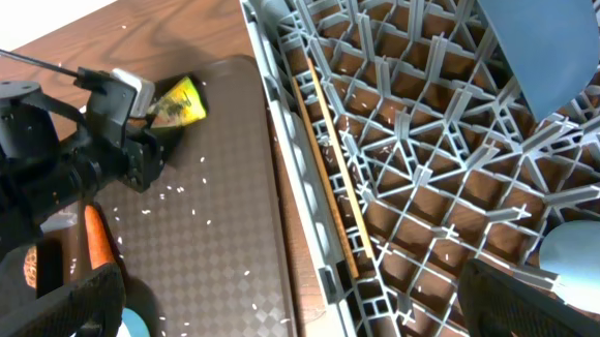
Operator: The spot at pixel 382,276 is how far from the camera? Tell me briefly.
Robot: The camera sees the spot at pixel 382,276 at a depth of 13.9 inches.
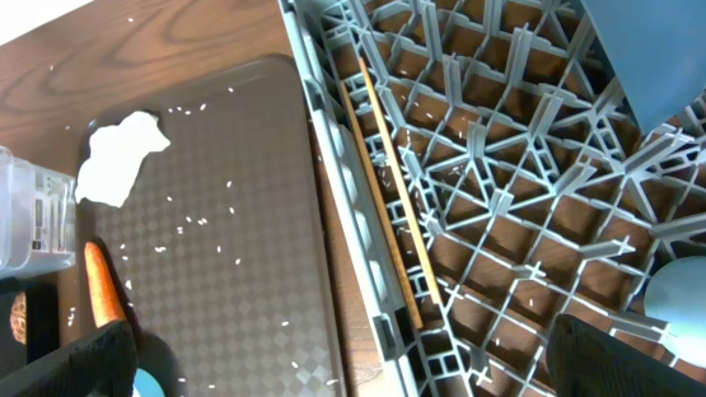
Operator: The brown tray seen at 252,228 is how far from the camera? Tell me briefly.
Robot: The camera sees the brown tray seen at 252,228 at a depth of 16.7 inches.
